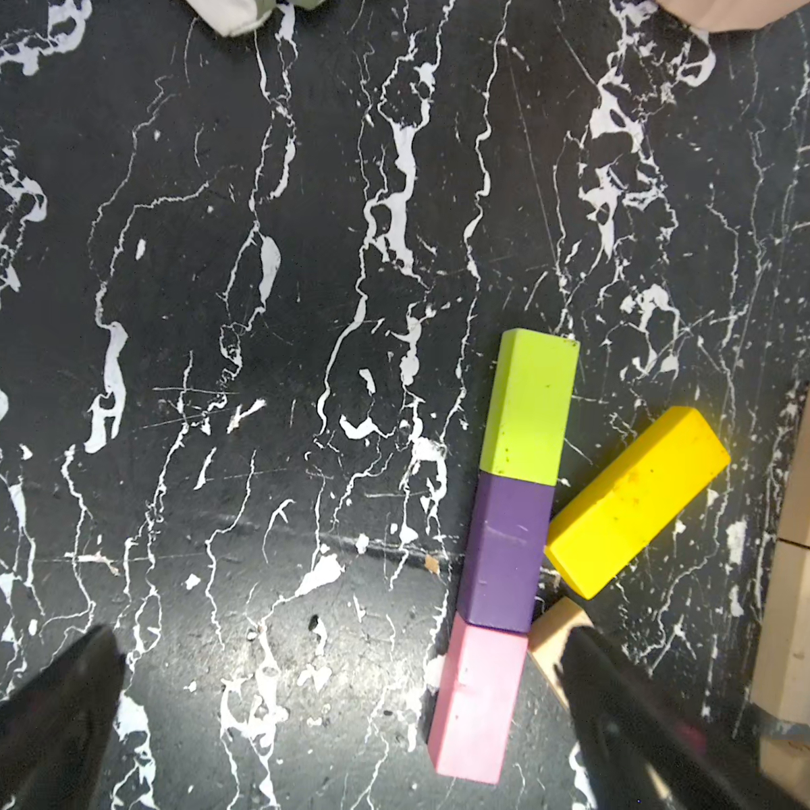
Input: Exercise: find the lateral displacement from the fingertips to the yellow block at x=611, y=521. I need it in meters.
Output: right by 0.116 m
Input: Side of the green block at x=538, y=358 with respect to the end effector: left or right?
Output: right
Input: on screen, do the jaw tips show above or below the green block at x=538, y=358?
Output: below
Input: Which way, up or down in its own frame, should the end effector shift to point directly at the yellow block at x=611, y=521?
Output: down
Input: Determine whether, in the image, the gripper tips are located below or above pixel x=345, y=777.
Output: above
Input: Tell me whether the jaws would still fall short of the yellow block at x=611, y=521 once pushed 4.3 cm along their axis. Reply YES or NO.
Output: YES
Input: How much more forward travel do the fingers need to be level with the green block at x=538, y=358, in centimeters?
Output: around 11.9 cm
